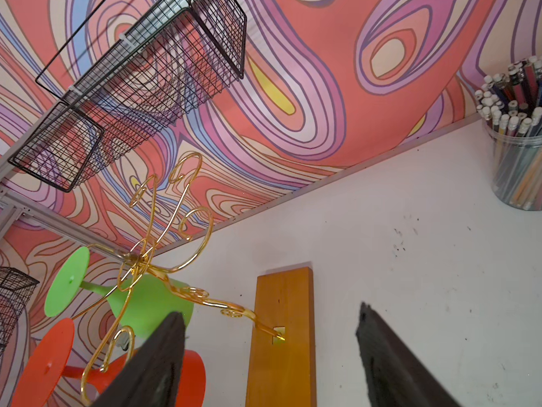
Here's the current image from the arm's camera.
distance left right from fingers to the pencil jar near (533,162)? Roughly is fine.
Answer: Right by 0.32 m
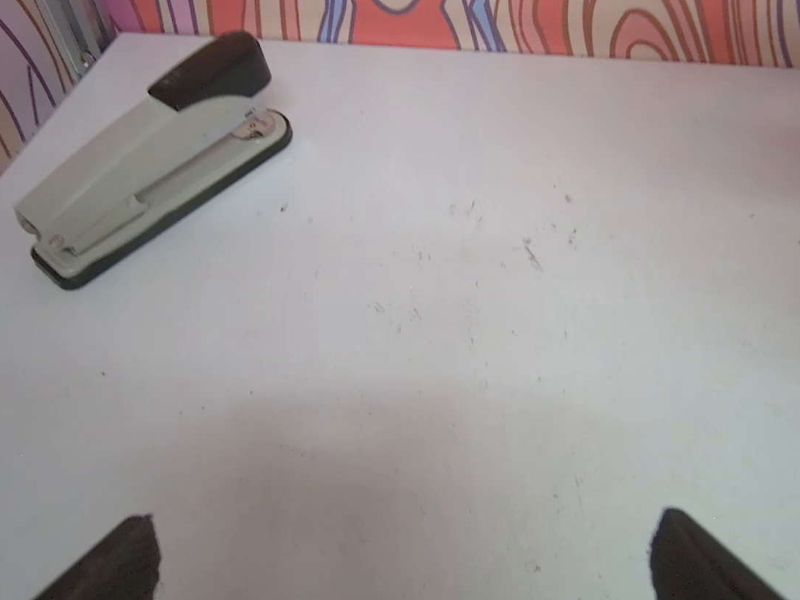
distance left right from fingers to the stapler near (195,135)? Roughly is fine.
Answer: Left by 0.10 m
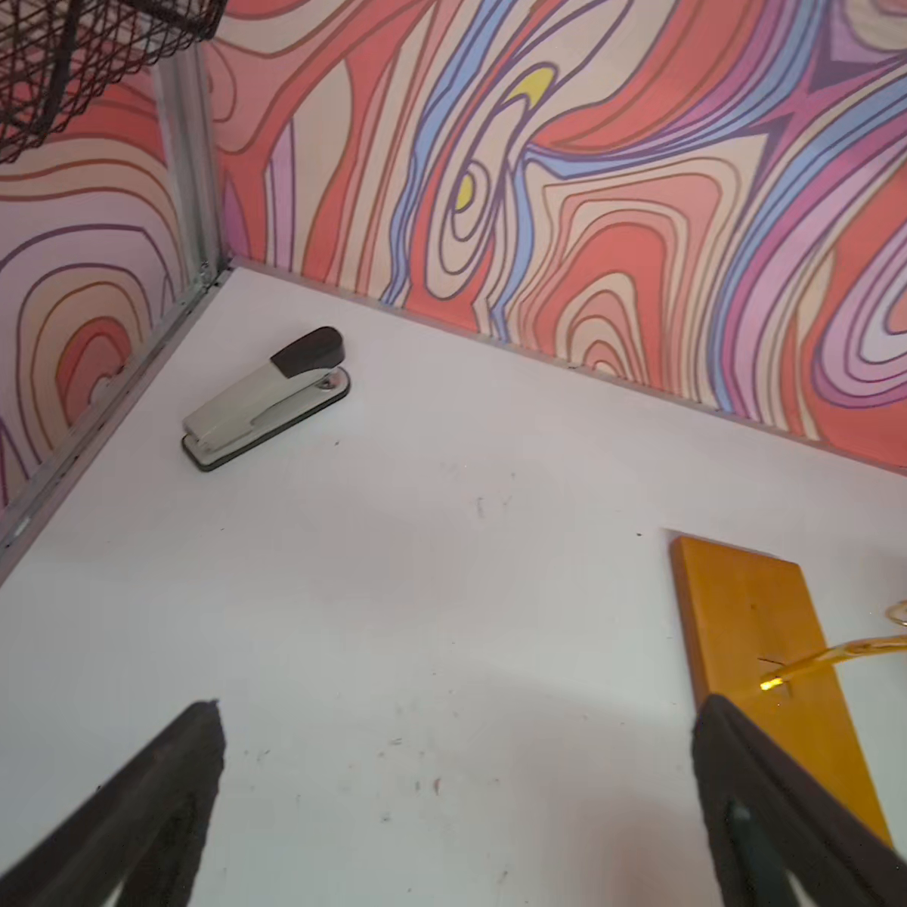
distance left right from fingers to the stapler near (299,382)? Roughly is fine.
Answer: Left by 0.12 m
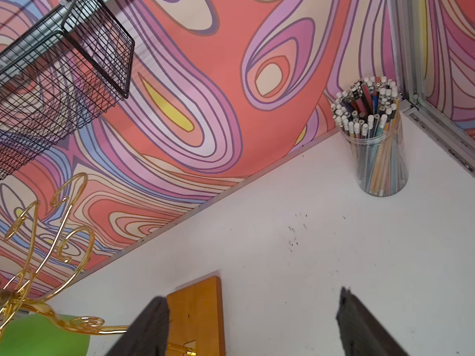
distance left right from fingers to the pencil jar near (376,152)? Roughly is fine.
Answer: Right by 0.20 m
